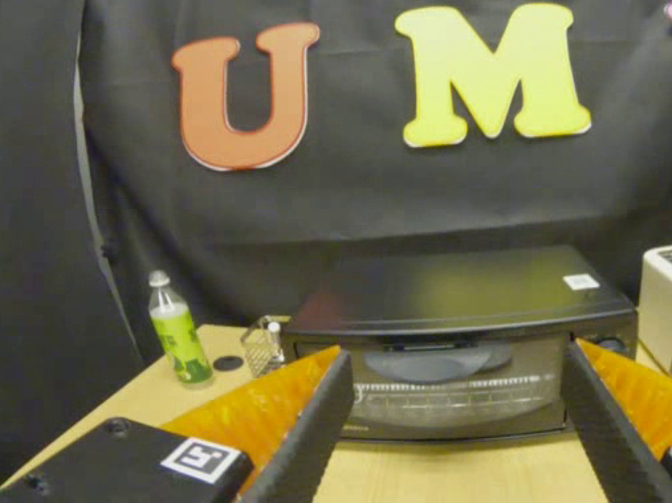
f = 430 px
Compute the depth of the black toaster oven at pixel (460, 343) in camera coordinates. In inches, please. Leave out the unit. 13.7
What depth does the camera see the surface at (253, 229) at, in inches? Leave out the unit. 31.7
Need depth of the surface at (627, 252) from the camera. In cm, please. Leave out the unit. 66.2
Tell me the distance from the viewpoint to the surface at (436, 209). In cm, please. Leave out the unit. 72.0
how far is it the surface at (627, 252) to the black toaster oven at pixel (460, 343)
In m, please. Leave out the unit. 0.533
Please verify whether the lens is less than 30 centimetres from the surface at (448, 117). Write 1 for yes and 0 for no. 0
